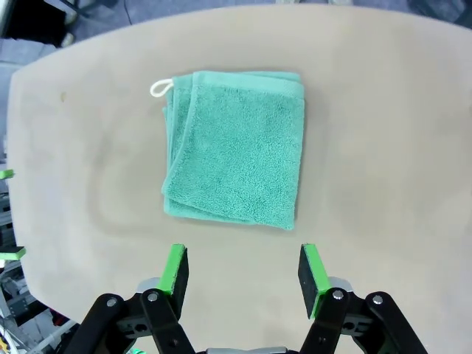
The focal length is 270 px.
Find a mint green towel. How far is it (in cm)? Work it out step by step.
Location: (234, 123)
Edges: (229, 221), (235, 73)
Apparent size = √((235 - 229)² + (221 - 73)²) = 148 px
Actual size ≈ 18.8 cm
Depth = focal length · actual size / apparent size = 270 · 18.8 / 148 = 34.3 cm
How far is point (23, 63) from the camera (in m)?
1.597
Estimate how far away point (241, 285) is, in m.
0.365
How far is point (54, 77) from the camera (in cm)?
41.6
